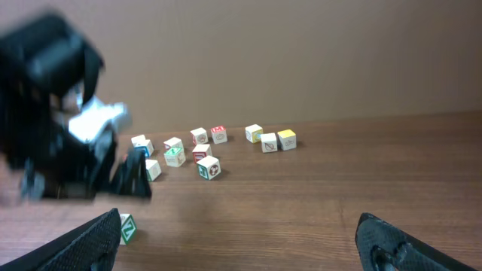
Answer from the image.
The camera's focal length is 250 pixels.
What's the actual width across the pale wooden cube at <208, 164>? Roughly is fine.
approx. 2 inches
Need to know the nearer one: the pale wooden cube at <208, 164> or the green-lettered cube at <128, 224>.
the green-lettered cube
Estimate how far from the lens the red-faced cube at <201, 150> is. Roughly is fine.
approx. 19 inches
